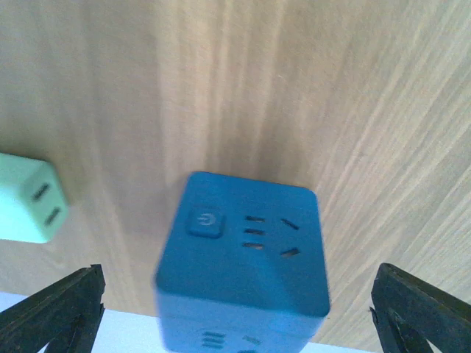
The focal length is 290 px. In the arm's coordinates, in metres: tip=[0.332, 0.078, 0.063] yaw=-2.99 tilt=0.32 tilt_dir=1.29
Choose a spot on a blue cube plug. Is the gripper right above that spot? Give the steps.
Blue cube plug: pixel (241, 279)
Spot straight below the gripper: (236, 283)
Offset right in the picture ~ 0.001 m
Offset up in the picture ~ 0.002 m
Picture right, in the arm's axes = (cos(yaw), sin(yaw)) = (cos(-2.99), sin(-2.99)) = (-0.989, -0.151)
Picture up, in the arm's axes = (-sin(yaw), cos(yaw)) = (0.151, -0.989)
Move = offset right * picture right + offset up * picture up = 0.001 * (-0.989, -0.151) + 0.002 * (0.151, -0.989) = (-0.001, -0.002) m
New position = tip + move = (0.332, 0.078) + (-0.001, -0.002) = (0.331, 0.076) m
Distance to move = sqrt((-0.001)**2 + (-0.002)**2) = 0.002 m
Lined up (within 0.02 m)? 0.002 < 0.02, so yes
